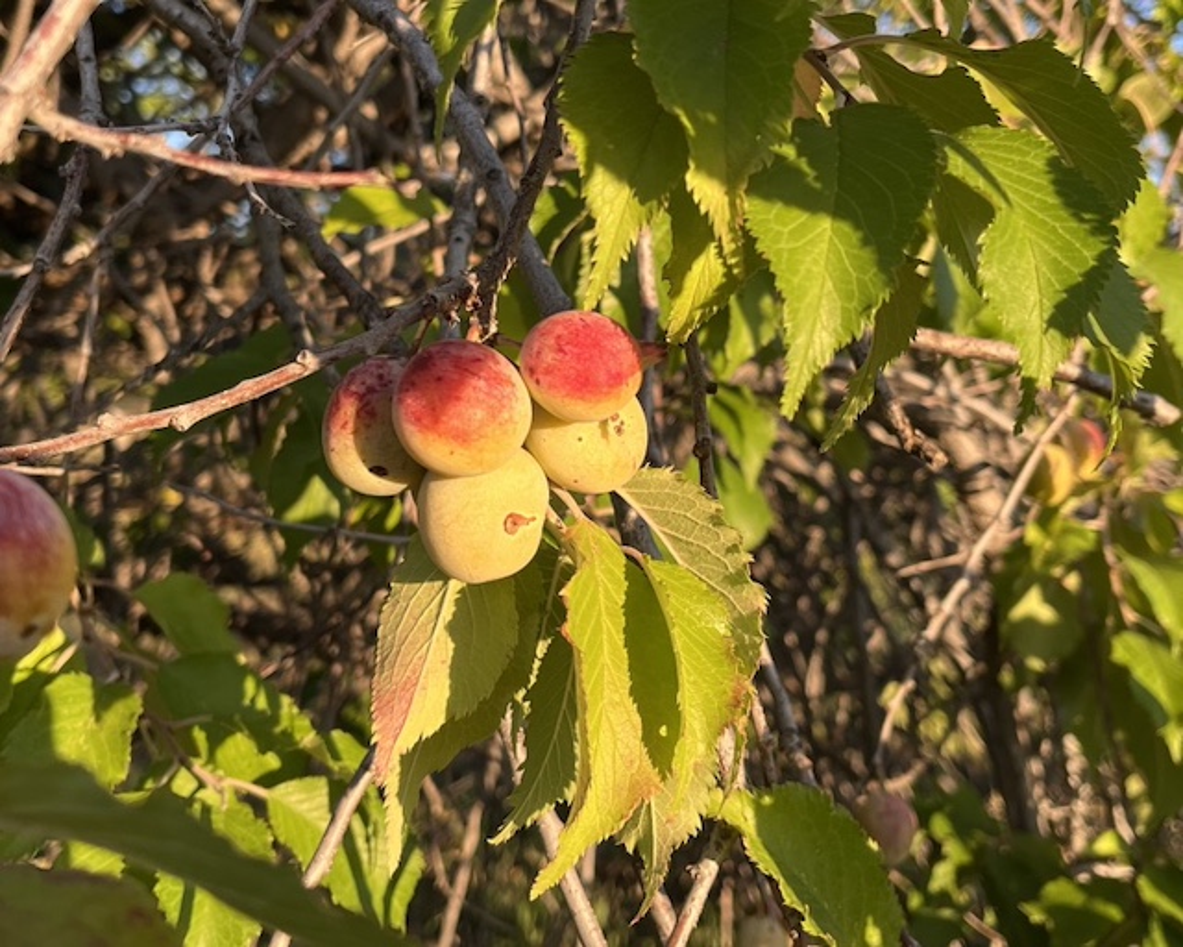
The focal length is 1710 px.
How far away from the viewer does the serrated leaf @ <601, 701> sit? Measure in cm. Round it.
Depth: 28 centimetres.
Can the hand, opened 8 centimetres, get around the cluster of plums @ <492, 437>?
Yes
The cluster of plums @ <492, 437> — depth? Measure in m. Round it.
Looks like 0.28 metres.
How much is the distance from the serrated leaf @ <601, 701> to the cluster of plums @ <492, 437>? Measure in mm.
Roughly 47 millimetres in a straight line.
